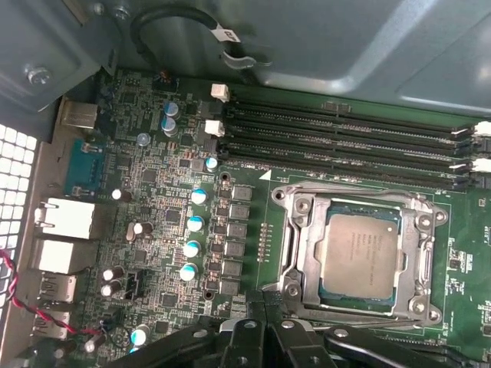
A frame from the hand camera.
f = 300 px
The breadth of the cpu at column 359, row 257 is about 42 mm.
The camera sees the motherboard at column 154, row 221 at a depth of 175 mm.
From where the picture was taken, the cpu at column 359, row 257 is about 168 mm away.
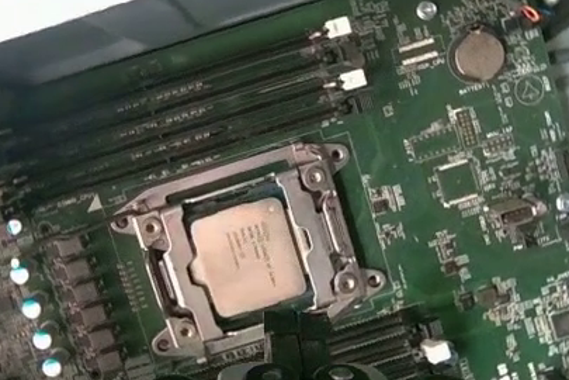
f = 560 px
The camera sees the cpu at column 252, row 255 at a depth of 231 mm.
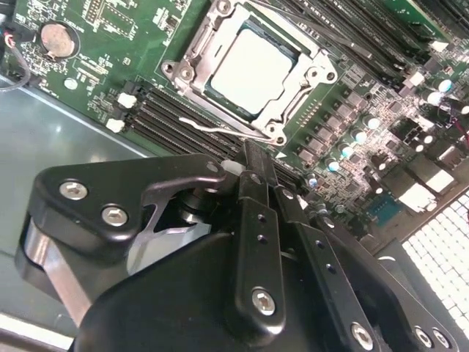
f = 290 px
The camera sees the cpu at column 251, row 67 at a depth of 190 mm.
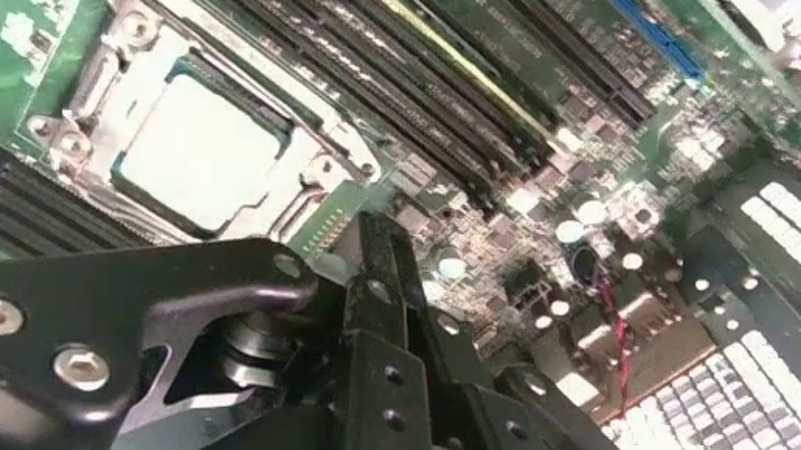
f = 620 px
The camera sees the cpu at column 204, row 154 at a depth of 202 mm.
